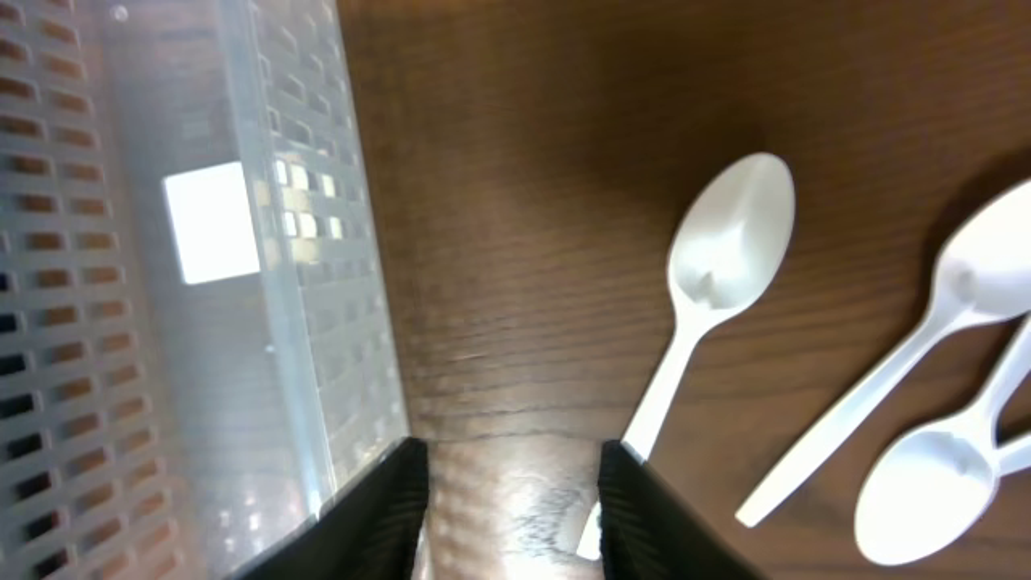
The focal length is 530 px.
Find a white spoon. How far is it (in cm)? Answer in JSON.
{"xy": [931, 480], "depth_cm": 19.5}
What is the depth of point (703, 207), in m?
0.185
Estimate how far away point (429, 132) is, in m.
0.204
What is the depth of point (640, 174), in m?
0.197
